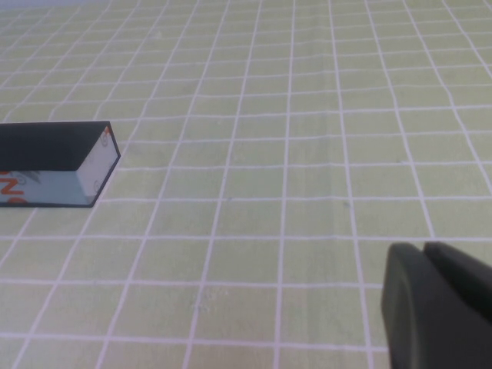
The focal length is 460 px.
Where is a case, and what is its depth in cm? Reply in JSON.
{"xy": [50, 147], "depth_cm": 38.0}
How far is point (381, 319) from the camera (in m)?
0.276
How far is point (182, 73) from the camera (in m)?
0.557
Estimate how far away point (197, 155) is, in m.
0.422
